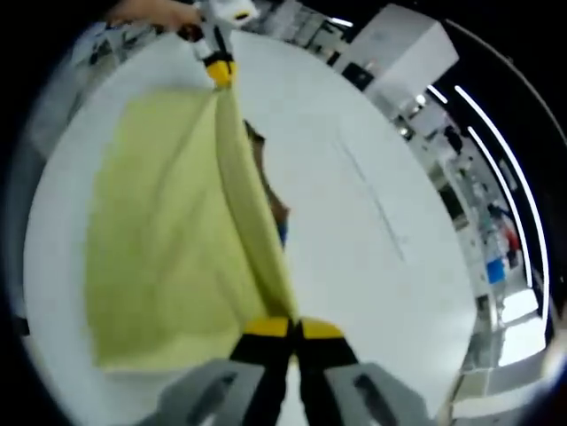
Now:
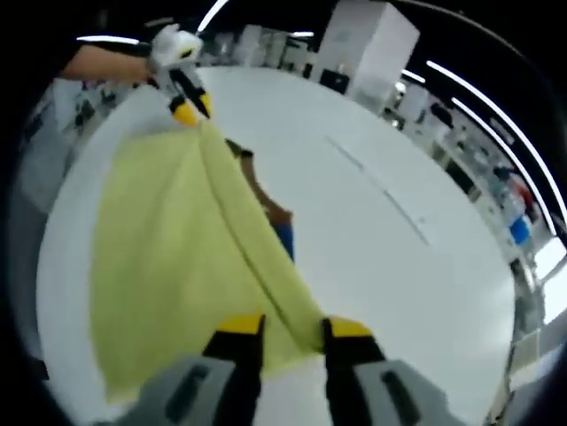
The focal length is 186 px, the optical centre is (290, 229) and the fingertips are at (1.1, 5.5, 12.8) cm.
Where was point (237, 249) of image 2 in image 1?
[237, 236]
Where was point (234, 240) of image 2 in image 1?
[234, 225]
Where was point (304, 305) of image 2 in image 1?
[288, 303]
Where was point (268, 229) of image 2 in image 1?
[270, 220]
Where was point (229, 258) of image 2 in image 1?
[227, 244]
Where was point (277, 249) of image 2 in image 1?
[275, 243]
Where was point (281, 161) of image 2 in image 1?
[290, 153]
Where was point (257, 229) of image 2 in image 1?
[259, 218]
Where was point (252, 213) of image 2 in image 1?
[256, 199]
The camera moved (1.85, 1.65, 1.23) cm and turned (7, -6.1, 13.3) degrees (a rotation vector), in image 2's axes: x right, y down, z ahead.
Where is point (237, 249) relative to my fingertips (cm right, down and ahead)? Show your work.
In image 1: (237, 236)
Lens distortion: small
Without the rotation = (237, 236) rotated by (-7, 6.1, -13.3) degrees = (263, 268)
Parallax in x = 263 - 237 = 26 px
Pixels from centre = 263 - 290 = -27 px
Depth = (focal length * move right - pixels from centre * move ahead) / parallax = (186 * 1.85 - (-27) * 1.23) / 26 = (344.1 - (-33.21)) / 26 = 377.31 / 26 = 14.5 cm
Right of the camera ~ -4.3 cm
Down from the camera ~ 1.7 cm
From the fingertips = (right, down, depth) - fingertips = (-4.3, 1.7, 14.5) - (1.1, 5.5, 12.8) = (-5.4, -3.8, 1.7) cm
Between the fingers? no
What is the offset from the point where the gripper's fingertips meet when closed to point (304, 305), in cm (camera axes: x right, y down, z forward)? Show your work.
In image 1: (288, 303)
Lens distortion: small
Without the rotation = (288, 303) rotated by (-7, 6.1, -13.3) degrees = (329, 327)
Parallax in x = 329 - 304 = 25 px
Pixels from centre = 329 - 290 = 39 px
Depth = (focal length * move right - pixels from centre * move ahead) / parallax = (186 * 1.85 - 39 * 1.23) / 25 = (344.1 - 47.97) / 25 = 296.13 / 25 = 11.8 cm
Right of the camera ~ 0.9 cm
Down from the camera ~ 5.2 cm
From the fingertips = (right, down, depth) - fingertips = (0.9, 5.2, 11.8) - (1.1, 5.5, 12.8) = (-0.2, -0.3, -1.0) cm
Between the fingers? yes
